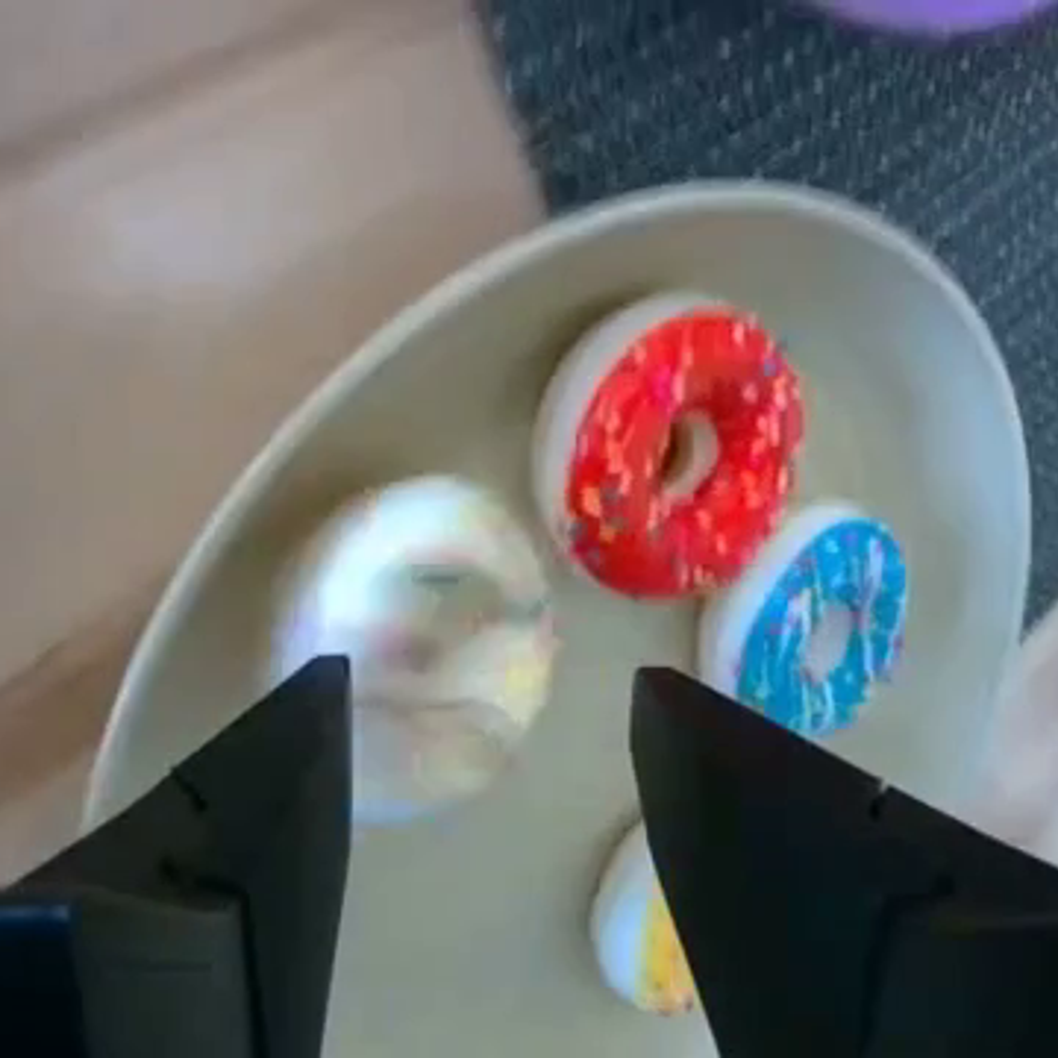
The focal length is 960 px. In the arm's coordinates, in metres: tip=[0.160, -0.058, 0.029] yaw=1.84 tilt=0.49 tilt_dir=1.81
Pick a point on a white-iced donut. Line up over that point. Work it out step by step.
White-iced donut: at (415, 592)
Going straight down, the gripper lands at: (427, 637)
Error right in the image: about -0.001 m
Error up in the image: about 0.007 m
Image right, in the arm's axes = (cos(yaw), sin(yaw)) = (cos(1.84), sin(1.84)) = (-0.266, 0.964)
Image up, in the arm's axes = (-sin(yaw), cos(yaw)) = (-0.964, -0.266)
Move = error right * image right + error up * image up = -0.001 * (-0.266, 0.964) + 0.007 * (-0.964, -0.266) = (-0.006, -0.003) m
New position = tip + move = (0.160, -0.058) + (-0.006, -0.003) = (0.154, -0.061) m
Distance to move = sqrt((-0.006)^2 + (-0.003)^2) = 0.007 m
Already lined up (within 0.02 m)? 0.007 < 0.02, so yes
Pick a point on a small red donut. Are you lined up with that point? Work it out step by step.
Small red donut: at (683, 524)
Going straight down, the gripper lands at: (427, 637)
Error right in the image: about 0.045 m
Error up in the image: about 0.007 m
Image right, in the arm's axes = (cos(yaw), sin(yaw)) = (cos(1.84), sin(1.84)) = (-0.266, 0.964)
Image up, in the arm's axes = (-sin(yaw), cos(yaw)) = (-0.964, -0.266)
Move = error right * image right + error up * image up = 0.045 * (-0.266, 0.964) + 0.007 * (-0.964, -0.266) = (-0.019, 0.042) m
New position = tip + move = (0.160, -0.058) + (-0.019, 0.042) = (0.141, -0.016) m
Distance to move = sqrt((-0.019)^2 + 0.042^2) = 0.046 m
Lined up (within 0.02 m)? 0.046 >= 0.02, so no
